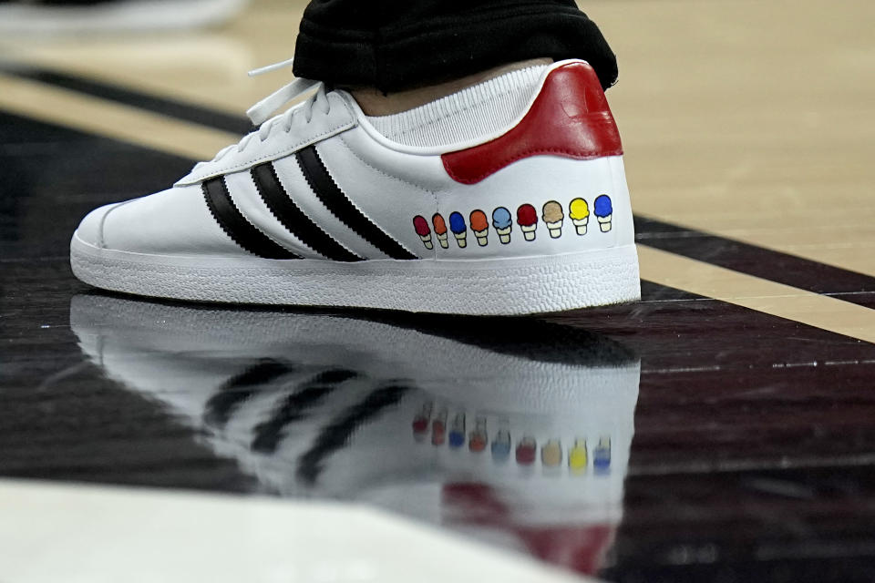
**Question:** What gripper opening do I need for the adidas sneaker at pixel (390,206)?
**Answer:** ~9.6 centimeters.

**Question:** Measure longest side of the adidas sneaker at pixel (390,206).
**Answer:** ~28.4 centimeters.

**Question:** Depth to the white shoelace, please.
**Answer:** ~93.8 centimeters.

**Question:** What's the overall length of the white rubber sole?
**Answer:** ~29.5 centimeters.

